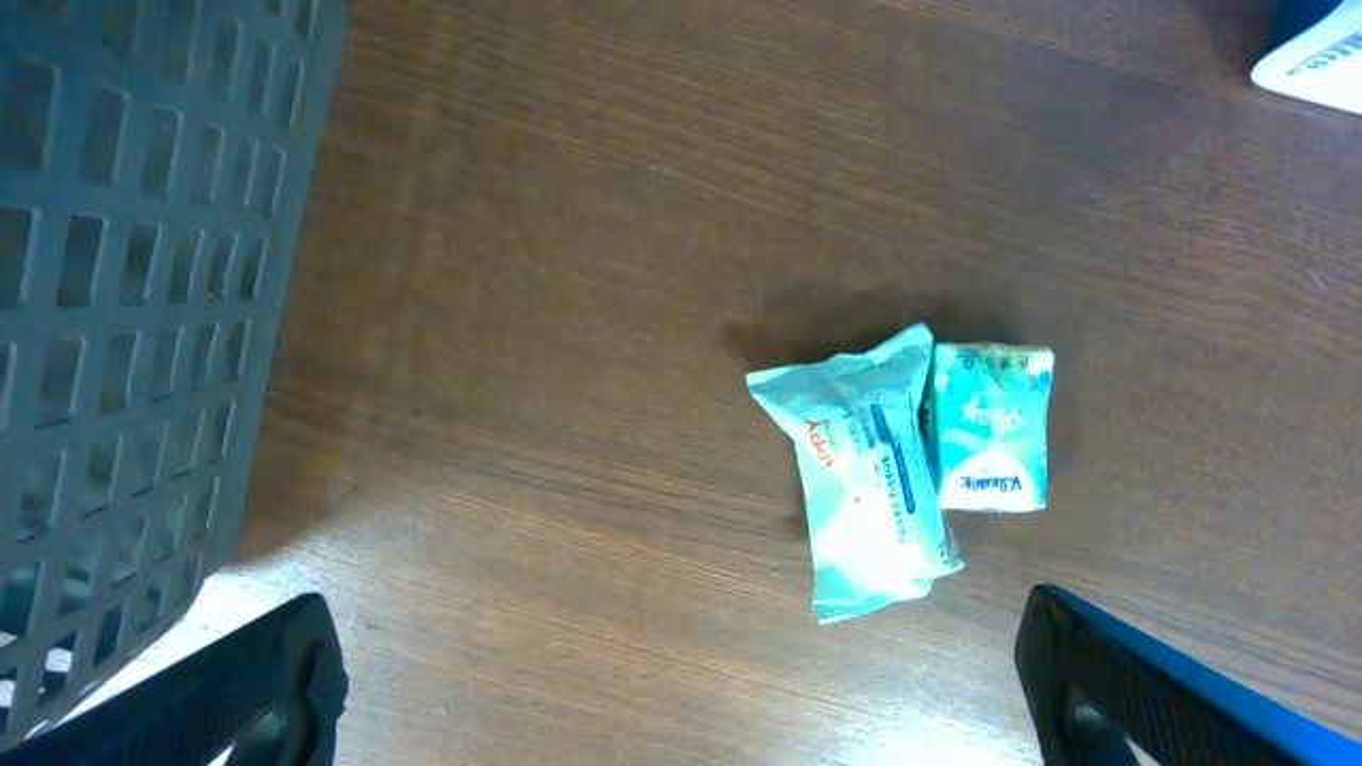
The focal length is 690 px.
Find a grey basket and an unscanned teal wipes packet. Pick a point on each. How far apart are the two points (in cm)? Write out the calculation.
Grey basket: pixel (167, 92), depth ≈ 21.8 cm
Unscanned teal wipes packet: pixel (843, 403), depth ≈ 30.8 cm
Offset in the image plane ≈ 25.7 cm
Depth offset = 30.8 − 21.8 = 9.0 cm
Distance = √(offset in the image plane² + depth offset²) = √(25.7² + 9.0²) = 27.2 cm
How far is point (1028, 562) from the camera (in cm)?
34.7
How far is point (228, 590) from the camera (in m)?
0.365
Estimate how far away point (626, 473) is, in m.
0.350
